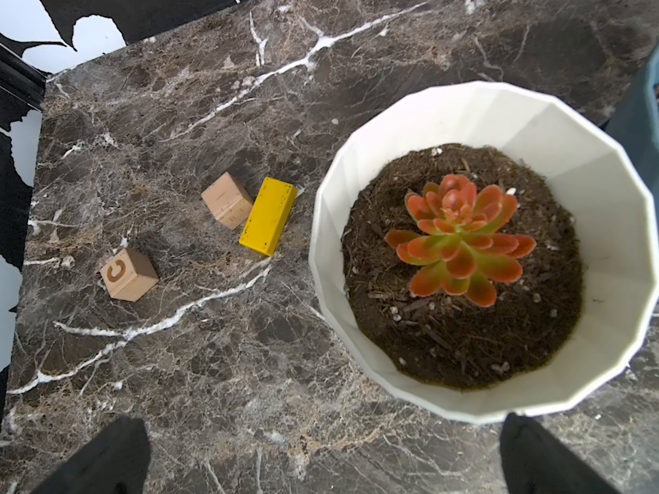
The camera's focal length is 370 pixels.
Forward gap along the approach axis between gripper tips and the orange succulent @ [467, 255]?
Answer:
8.2 centimetres
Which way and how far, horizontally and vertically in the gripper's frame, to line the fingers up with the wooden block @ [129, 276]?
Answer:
Left: 16.2 centimetres and down: 8.8 centimetres
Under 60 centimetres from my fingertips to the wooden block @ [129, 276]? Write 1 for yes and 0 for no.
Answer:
1
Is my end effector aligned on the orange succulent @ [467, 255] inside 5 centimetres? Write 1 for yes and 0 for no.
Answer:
0
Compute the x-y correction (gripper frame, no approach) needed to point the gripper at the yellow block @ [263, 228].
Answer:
Left: 4.8 centimetres and down: 5.3 centimetres
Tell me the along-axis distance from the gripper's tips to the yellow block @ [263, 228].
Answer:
20.9 centimetres
